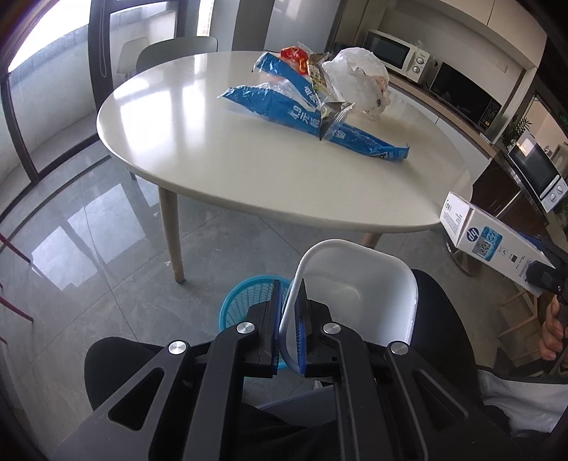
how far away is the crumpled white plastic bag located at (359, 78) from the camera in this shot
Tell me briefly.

The crumpled white plastic bag located at (359, 78) sits 22.9 cm from the camera.

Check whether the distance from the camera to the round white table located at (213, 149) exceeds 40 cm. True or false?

False.

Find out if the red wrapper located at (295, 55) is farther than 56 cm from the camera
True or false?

False.

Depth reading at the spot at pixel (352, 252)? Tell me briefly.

The distance from the camera to the spot at pixel (352, 252) is 10.0 cm.

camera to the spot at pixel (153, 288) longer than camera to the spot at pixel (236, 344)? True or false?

True.

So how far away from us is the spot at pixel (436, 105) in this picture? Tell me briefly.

Measured from the camera, the spot at pixel (436, 105) is 84.1 cm away.

